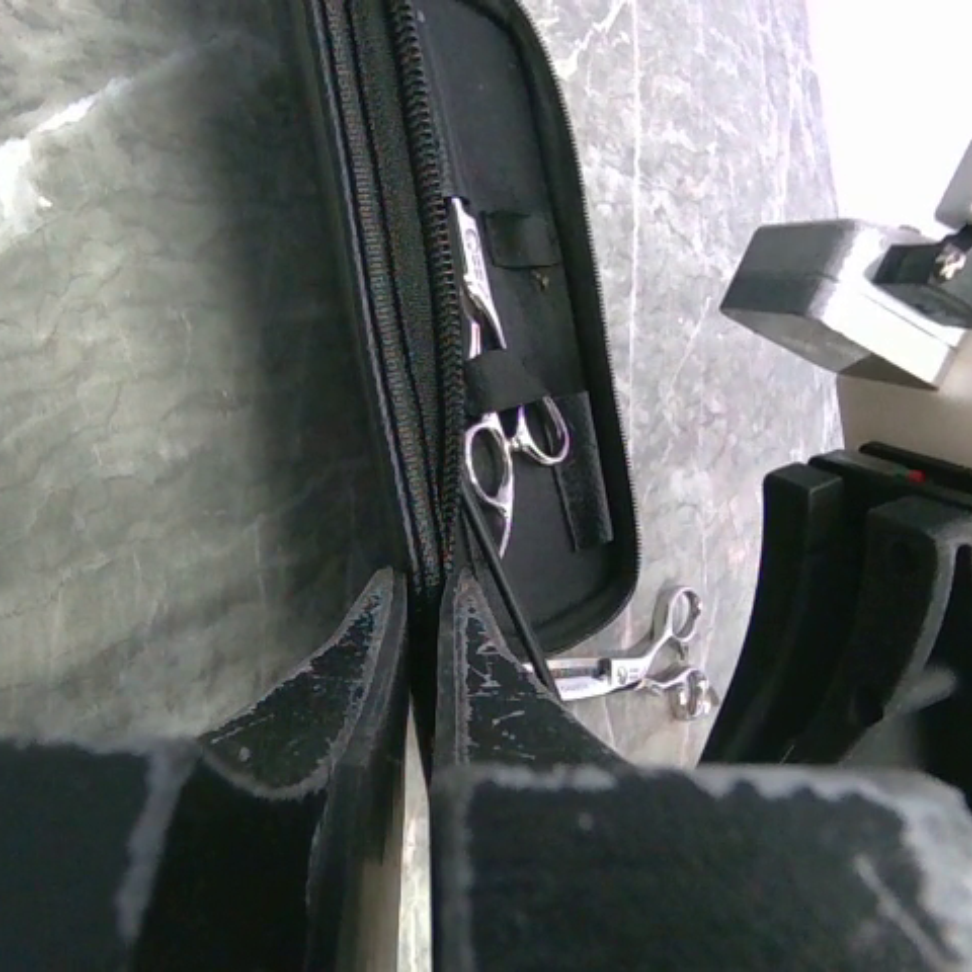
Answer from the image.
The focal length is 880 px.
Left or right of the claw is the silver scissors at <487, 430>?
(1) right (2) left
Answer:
1
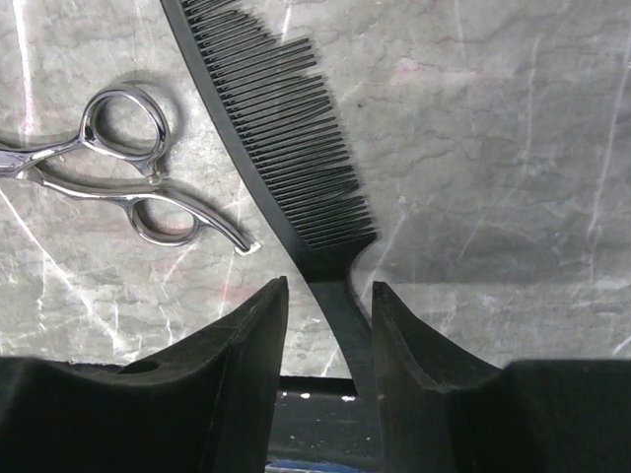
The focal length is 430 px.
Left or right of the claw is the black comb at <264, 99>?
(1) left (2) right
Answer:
1
